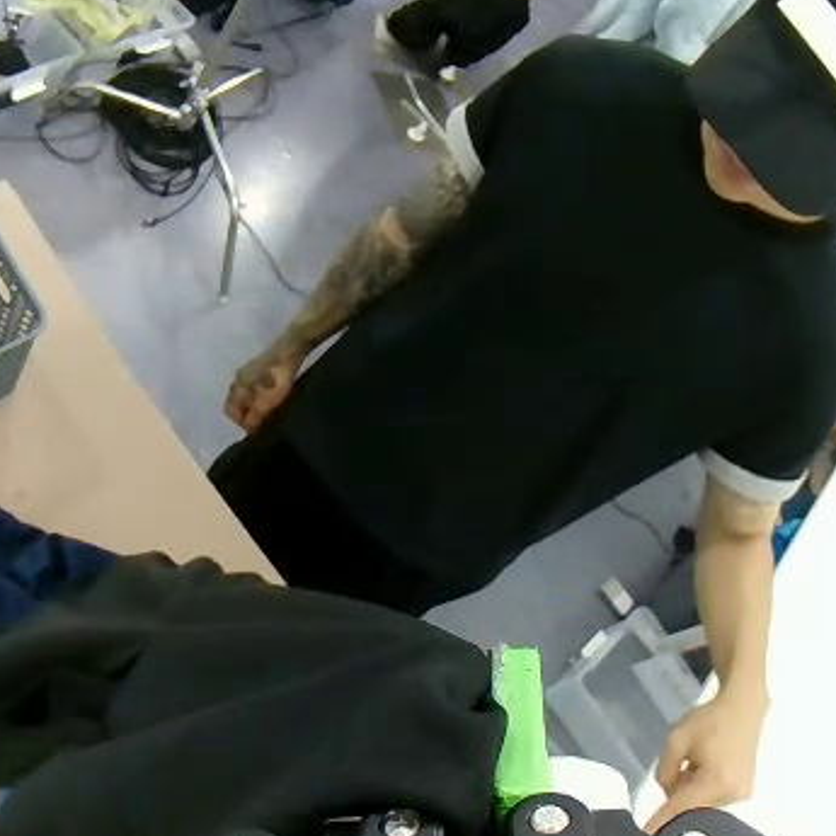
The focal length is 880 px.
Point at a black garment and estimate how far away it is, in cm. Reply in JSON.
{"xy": [609, 321], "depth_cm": 77.2}
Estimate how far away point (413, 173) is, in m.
2.658
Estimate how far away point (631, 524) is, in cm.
266.4
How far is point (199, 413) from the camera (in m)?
1.905
